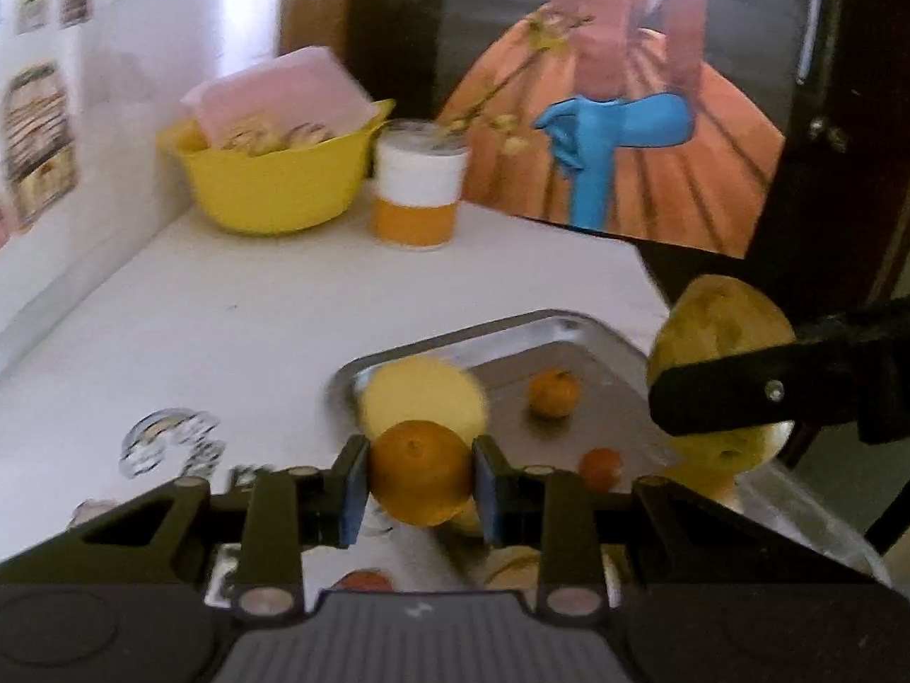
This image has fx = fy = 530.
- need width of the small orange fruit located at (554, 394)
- 0.030 m
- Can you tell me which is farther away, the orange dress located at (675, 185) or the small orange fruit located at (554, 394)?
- the orange dress
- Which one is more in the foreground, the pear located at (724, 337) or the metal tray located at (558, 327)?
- the pear
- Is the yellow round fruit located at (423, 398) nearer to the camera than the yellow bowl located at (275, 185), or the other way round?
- the yellow round fruit
